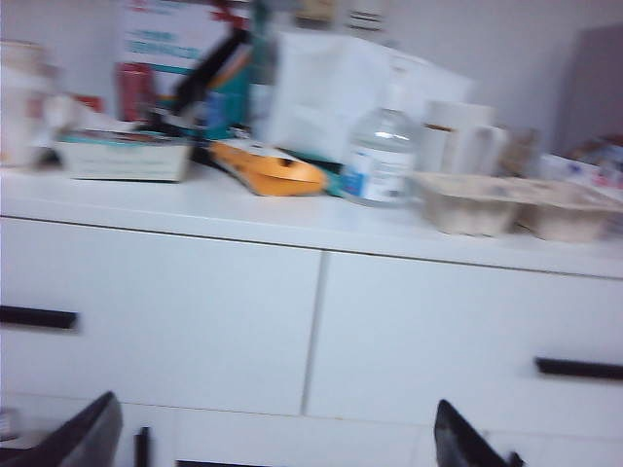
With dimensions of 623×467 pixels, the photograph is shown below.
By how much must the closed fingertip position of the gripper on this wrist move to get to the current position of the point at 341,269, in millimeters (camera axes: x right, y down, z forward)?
(32, -2, 325)

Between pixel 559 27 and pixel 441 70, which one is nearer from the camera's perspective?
pixel 441 70

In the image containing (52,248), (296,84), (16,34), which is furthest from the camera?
(16,34)

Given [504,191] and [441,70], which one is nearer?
[504,191]

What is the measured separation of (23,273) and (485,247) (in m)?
0.438

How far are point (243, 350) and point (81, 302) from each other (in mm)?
162

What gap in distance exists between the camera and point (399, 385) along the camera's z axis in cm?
46.0

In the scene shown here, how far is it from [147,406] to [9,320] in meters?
0.155

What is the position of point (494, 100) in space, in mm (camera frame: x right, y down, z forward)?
(410, -303, 1026)

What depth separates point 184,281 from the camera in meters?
0.421

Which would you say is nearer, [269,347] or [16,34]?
[269,347]

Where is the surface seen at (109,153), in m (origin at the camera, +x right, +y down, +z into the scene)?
(-0.214, -0.081, 0.459)

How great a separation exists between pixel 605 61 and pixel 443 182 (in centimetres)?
70.8

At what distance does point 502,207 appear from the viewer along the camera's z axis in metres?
0.430

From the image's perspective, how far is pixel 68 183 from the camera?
1.471 feet

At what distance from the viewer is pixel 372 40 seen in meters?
0.975

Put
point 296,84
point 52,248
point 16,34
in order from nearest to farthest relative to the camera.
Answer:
point 52,248, point 296,84, point 16,34

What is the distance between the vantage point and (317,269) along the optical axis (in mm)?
421

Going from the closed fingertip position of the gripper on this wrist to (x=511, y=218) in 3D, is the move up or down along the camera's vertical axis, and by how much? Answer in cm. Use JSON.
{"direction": "up", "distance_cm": 5.1}

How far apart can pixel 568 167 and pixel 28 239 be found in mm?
646

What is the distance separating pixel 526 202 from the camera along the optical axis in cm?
41.9

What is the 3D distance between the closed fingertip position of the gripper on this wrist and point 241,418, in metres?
0.411

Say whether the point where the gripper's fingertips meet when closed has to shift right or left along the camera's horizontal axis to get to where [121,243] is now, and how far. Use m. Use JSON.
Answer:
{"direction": "left", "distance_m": 0.173}

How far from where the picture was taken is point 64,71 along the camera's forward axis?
3.130 ft

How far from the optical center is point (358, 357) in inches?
17.70

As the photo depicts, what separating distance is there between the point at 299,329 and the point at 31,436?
0.313 metres

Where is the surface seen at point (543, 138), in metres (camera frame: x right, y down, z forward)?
(0.536, -0.221, 1.053)
